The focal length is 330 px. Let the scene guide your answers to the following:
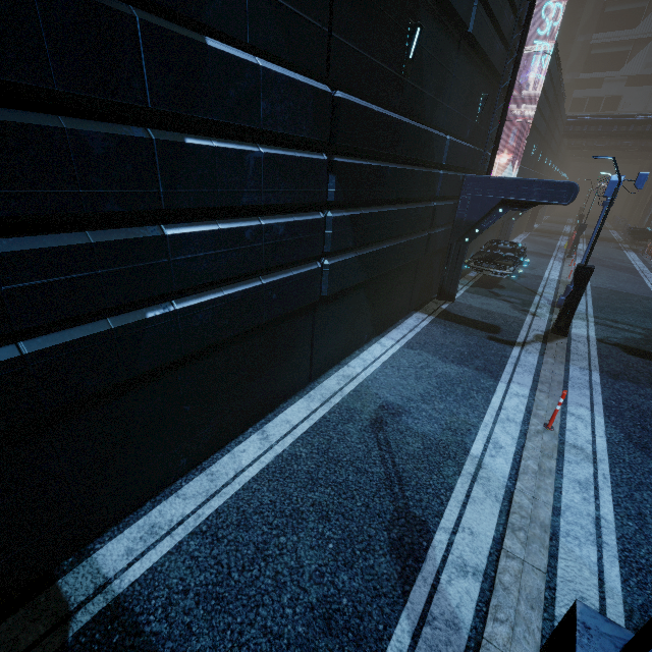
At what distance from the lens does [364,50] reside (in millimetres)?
5824

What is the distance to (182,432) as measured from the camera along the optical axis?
5086mm

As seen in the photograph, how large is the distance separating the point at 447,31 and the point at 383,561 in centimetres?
1142

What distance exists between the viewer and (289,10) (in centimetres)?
437

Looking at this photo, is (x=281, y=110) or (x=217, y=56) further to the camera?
(x=281, y=110)

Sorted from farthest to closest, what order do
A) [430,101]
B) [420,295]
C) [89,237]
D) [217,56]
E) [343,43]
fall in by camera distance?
[420,295]
[430,101]
[343,43]
[217,56]
[89,237]

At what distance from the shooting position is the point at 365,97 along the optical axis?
6438mm

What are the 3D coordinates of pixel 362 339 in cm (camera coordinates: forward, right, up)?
(962, 107, -41)

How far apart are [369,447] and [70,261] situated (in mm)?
5403

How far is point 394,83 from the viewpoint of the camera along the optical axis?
6.93 metres

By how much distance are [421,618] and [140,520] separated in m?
3.97

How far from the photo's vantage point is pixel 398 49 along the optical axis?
21.9ft

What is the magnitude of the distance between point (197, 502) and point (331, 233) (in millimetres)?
5150

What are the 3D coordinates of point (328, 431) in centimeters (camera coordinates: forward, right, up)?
(657, 5, -212)

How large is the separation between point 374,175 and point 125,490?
23.5 ft

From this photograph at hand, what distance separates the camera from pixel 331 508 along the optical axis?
5.07 meters

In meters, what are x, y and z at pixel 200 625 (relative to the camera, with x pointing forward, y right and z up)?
(3.69, -1.42, -3.38)

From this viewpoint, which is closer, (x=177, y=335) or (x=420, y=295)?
(x=177, y=335)

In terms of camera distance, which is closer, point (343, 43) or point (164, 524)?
point (164, 524)

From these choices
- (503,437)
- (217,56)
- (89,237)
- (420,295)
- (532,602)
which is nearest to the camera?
(89,237)

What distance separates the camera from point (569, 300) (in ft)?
36.2

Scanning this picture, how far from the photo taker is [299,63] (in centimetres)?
475

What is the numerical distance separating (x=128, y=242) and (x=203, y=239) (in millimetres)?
896
